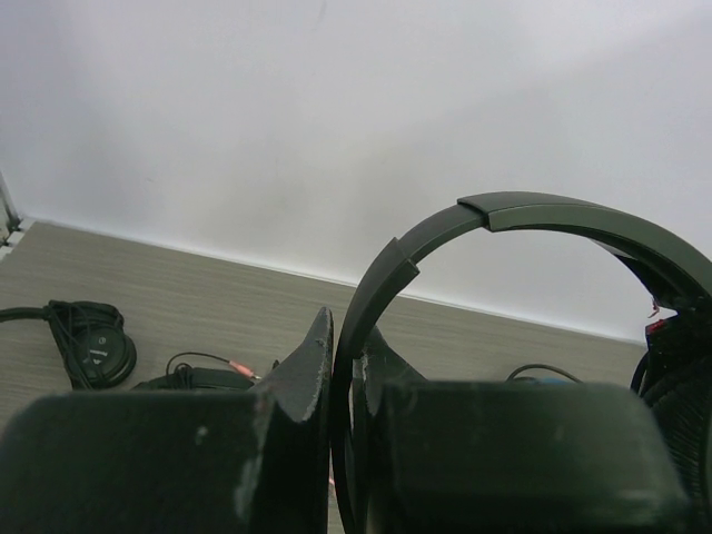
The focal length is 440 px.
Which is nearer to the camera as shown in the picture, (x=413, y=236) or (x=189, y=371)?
(x=413, y=236)

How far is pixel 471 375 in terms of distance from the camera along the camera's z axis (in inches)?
26.31

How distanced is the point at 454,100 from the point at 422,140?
61 mm

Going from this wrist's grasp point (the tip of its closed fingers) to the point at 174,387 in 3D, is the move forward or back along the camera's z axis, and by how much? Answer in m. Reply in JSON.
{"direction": "forward", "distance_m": 0.320}

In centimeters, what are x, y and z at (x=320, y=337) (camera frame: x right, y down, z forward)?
(-1.0, 1.9, 12.3)

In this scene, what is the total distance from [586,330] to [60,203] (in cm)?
89.8

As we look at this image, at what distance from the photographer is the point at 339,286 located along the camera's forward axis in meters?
0.710

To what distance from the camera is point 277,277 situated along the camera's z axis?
2.252 feet

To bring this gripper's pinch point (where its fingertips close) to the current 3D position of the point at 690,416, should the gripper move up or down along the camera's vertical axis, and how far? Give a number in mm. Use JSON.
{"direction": "down", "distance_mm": 21}

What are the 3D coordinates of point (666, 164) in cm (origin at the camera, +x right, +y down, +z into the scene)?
(39.8, -13.5, 55.5)

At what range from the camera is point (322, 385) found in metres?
0.088

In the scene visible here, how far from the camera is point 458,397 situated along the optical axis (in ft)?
0.113

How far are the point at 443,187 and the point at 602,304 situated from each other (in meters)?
0.398

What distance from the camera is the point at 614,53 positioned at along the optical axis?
1.506 ft

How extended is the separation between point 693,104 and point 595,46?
150mm

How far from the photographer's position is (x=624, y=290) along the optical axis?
2.408 ft

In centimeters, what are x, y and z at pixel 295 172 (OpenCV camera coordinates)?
(-8.2, -12.7, 57.8)

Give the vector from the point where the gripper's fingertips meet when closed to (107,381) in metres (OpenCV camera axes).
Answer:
(-0.268, 0.103, 0.320)

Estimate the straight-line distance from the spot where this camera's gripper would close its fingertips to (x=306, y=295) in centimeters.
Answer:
53.6

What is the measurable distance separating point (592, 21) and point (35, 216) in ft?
2.492

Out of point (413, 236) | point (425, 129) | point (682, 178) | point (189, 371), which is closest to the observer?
point (413, 236)

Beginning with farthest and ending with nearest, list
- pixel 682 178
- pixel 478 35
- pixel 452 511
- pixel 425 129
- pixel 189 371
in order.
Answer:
pixel 682 178, pixel 425 129, pixel 189 371, pixel 478 35, pixel 452 511

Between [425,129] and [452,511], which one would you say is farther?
[425,129]

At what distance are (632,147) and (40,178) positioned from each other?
77.8 centimetres

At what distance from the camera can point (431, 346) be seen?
684 millimetres

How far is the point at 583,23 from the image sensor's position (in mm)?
440

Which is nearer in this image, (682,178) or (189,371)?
(189,371)
